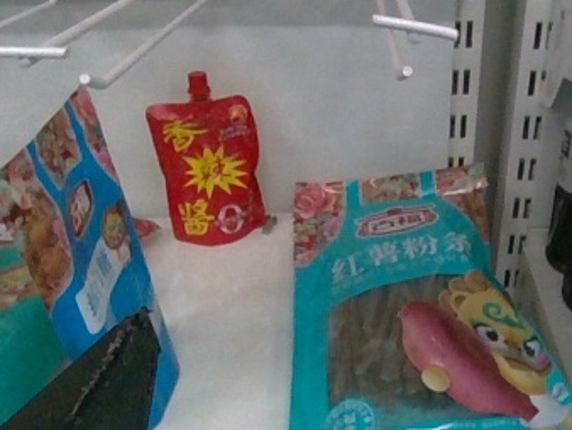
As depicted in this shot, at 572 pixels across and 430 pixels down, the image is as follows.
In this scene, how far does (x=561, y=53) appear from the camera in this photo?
1.954 ft

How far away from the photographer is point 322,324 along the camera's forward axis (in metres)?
0.554

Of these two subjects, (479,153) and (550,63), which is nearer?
(550,63)

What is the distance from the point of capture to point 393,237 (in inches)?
24.06

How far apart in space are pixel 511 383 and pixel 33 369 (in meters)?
0.341

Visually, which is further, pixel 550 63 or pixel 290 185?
pixel 290 185

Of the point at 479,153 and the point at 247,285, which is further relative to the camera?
the point at 479,153

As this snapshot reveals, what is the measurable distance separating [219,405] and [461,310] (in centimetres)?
19.4

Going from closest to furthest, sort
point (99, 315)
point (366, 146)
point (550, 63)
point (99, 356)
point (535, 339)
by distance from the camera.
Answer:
1. point (99, 356)
2. point (99, 315)
3. point (535, 339)
4. point (550, 63)
5. point (366, 146)

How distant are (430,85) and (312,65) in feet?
0.395

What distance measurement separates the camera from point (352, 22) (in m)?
0.633

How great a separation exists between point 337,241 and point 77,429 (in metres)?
0.571

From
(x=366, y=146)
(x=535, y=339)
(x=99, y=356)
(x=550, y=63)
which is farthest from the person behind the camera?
(x=366, y=146)

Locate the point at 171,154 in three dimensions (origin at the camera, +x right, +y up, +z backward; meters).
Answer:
(-0.106, 0.057, -0.655)

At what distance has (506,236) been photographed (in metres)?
0.761

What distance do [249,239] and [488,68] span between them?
30.0cm

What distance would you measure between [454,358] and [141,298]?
228 mm

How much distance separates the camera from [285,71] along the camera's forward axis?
0.663 metres

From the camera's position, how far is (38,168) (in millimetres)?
403

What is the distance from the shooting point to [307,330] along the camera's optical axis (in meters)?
0.553

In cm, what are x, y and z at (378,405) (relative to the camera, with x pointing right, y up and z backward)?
(6.2, -12.7, -45.6)

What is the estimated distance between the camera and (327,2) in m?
0.622

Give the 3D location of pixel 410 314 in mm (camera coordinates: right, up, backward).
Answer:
(94, -75, -511)
